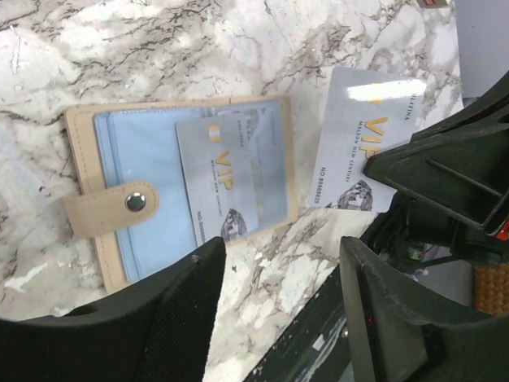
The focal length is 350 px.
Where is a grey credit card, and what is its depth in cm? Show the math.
Location: (373, 98)
Endpoints: (355, 209), (380, 72)
Span in pixels = √((380 - 355)² + (209 - 72)²) = 139 px
Actual span ≈ 8.3 cm
Depth = focal length · actual span / span in pixels = 350 · 8.3 / 139 = 20.9 cm
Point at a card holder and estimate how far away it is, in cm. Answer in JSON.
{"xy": [101, 167], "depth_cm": 18.5}
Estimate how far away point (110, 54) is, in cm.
18.5
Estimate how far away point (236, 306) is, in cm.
27.3
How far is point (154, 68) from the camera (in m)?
0.203
